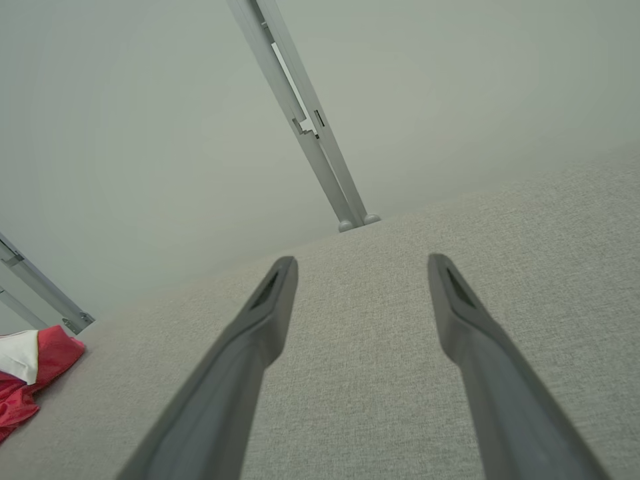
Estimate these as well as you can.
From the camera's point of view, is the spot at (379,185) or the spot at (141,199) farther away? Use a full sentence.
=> Of the spot at (141,199) and the spot at (379,185), the one farther from the camera is the spot at (141,199).
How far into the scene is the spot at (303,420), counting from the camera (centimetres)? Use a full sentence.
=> In this image, the depth of the spot at (303,420) is roughly 24.9 cm.
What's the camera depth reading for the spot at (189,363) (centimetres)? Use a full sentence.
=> The spot at (189,363) lies at roughly 37.3 cm from the camera.
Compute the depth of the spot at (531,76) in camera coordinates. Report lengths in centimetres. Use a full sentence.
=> The distance between the camera and the spot at (531,76) comes out to 55.4 cm.
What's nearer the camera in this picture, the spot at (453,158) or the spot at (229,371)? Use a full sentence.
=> Of the spot at (453,158) and the spot at (229,371), the one in front from the camera's view is the spot at (229,371).
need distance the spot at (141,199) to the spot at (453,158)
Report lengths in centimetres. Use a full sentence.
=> The straight-line distance between the spot at (141,199) and the spot at (453,158) is 77.2 cm.
